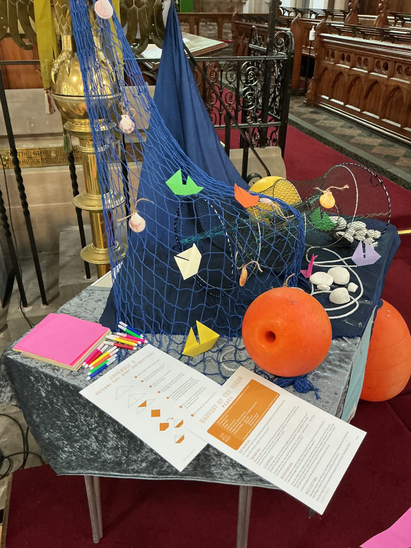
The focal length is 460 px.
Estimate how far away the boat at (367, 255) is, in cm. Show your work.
Endpoints: (359, 241), (378, 259)
Physical span ≈ 8.1 cm
Apparent span = √((378 - 359)² + (259 - 241)²) = 26 px
Distance from the camera = focal length · physical span / apparent span = 460 · 8.1 / 26 = 143.3 cm
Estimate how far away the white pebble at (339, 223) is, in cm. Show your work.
Endpoints: (332, 215), (340, 230)
Physical span ≈ 6.0 cm
Apparent span = √((340 - 332)² + (230 - 215)²) = 17 px
Distance from the camera = focal length · physical span / apparent span = 460 · 6.0 / 17 = 162.4 cm
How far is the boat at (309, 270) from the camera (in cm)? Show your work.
Endpoints: (317, 255), (302, 274)
Physical span ≈ 7.4 cm
Apparent span = √((317 - 302)² + (274 - 255)²) = 24 px
Distance from the camera = focal length · physical span / apparent span = 460 · 7.4 / 24 = 141.8 cm
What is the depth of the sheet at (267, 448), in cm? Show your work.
Endpoints: (210, 397), (344, 474)
Physical span ≈ 30.6 cm
Apparent span = √((344 - 210)² + (474 - 397)²) = 155 px
Distance from the camera = focal length · physical span / apparent span = 460 · 30.6 / 155 = 90.8 cm
